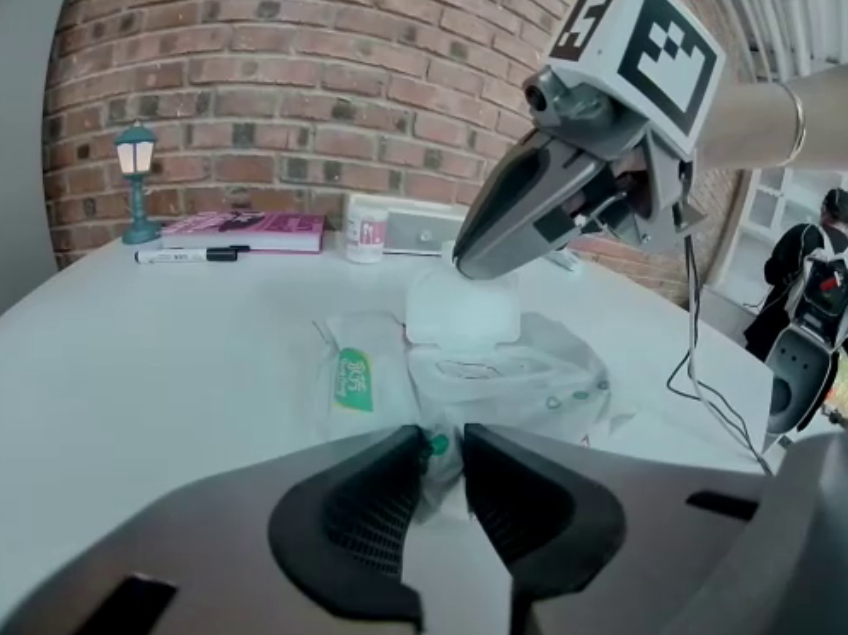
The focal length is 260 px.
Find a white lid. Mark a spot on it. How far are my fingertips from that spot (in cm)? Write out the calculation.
Where the fingertips would meet: at (457, 422), depth ≈ 11.0 cm
White lid: at (466, 318), depth ≈ 17.0 cm
Forward = object depth - fingertip depth = 17.0 - 11.0 = 6.0 cm
Right of the fingertips ≈ 1.0 cm
Down from the fingertips ≈ -4.4 cm
Straight-line distance = sqrt(forward^2 + right^2 + down^2) = sqrt(6.0^2 + 1.0^2 + (-4.4)^2) = 7.5 cm
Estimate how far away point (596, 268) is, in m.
0.681
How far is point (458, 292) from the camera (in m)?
0.169
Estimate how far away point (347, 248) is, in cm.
33.4
